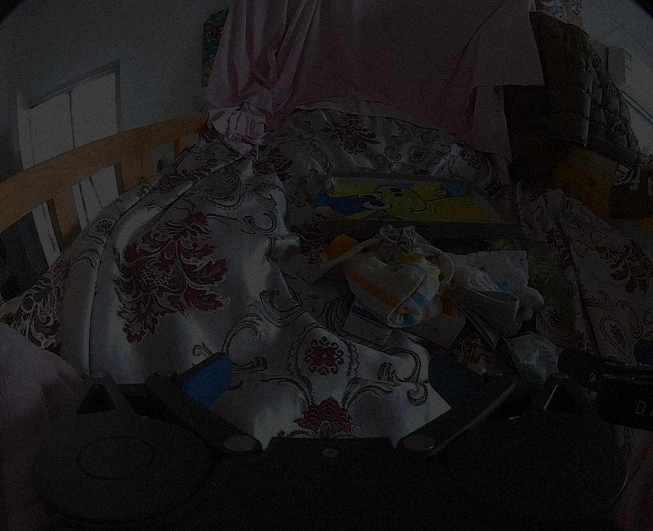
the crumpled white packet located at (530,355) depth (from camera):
26.9 cm.
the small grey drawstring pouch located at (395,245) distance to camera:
33.8 cm.
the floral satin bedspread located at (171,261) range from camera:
31.3 cm.
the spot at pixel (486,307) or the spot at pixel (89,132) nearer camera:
The spot at pixel (486,307).
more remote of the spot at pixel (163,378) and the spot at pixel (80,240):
The spot at pixel (80,240).
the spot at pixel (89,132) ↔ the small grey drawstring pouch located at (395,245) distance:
175.2 cm.
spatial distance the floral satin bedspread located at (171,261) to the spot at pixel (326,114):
71.7 cm.
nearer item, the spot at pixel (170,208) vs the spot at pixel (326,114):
The spot at pixel (170,208).
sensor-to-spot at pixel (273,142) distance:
76.5 cm.
